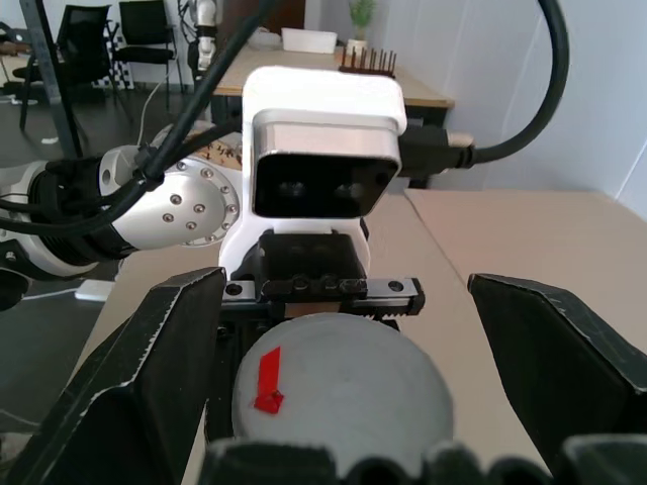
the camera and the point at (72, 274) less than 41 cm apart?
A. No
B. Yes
B
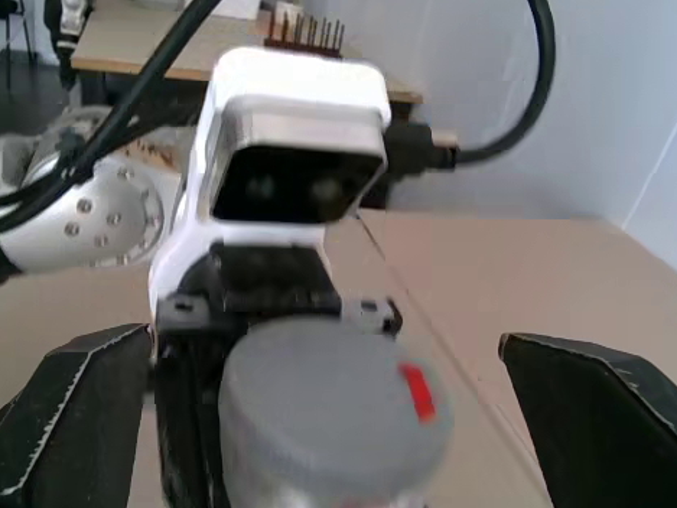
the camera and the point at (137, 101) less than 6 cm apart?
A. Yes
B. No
B
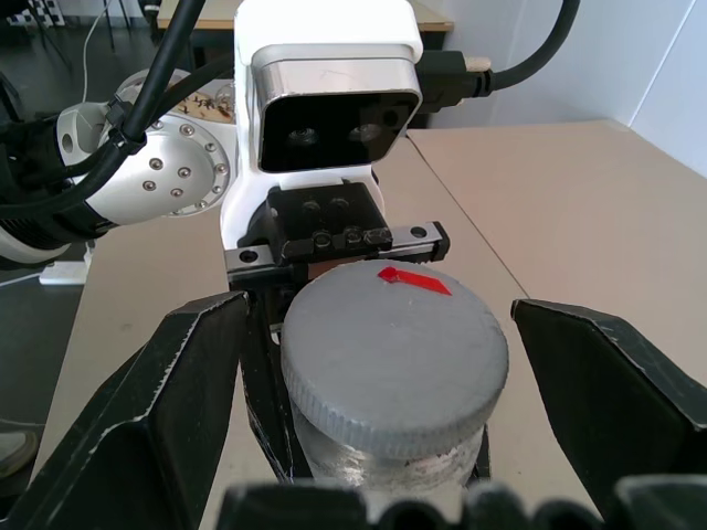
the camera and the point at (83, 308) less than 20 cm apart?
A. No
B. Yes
A
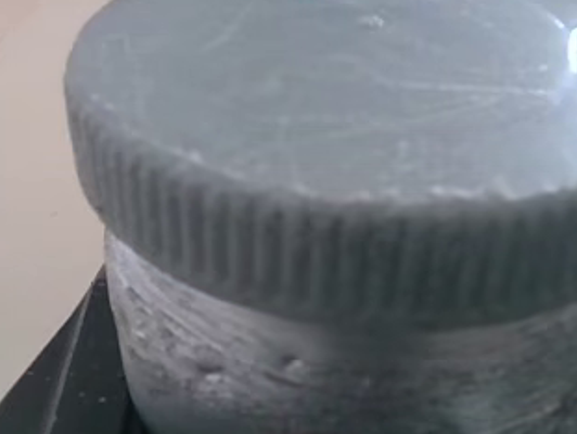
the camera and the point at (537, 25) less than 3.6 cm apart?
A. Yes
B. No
B
